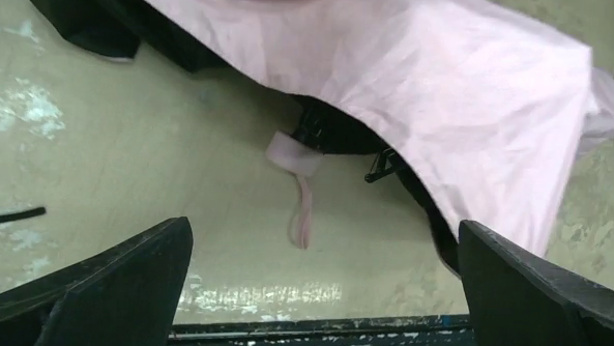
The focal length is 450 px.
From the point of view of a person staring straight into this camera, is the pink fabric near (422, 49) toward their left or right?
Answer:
Left.
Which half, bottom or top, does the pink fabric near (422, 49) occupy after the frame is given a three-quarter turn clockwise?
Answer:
Top.
